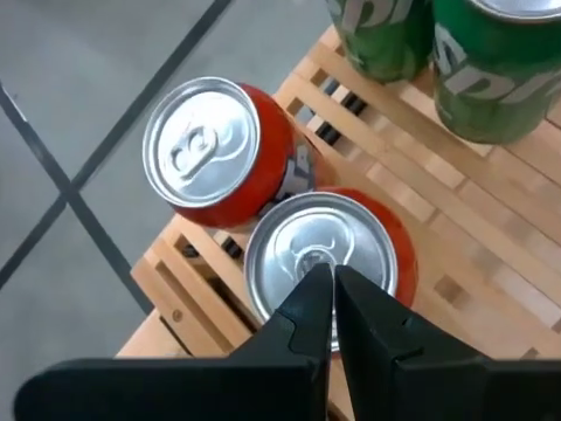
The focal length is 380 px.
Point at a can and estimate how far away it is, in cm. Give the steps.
Position in the image: (230, 157)
Opposite edges: (172, 206), (283, 111)
Size in pixels = sqrt((283 - 172)^2 + (206 - 111)^2) = 146 px
Actual size: about 5.9 cm
Depth = focal length * actual size / size in pixels = 380 * 5.9 / 146 = 15.4 cm
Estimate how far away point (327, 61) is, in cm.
26.8
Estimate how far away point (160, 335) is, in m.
0.47
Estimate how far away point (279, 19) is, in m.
1.43
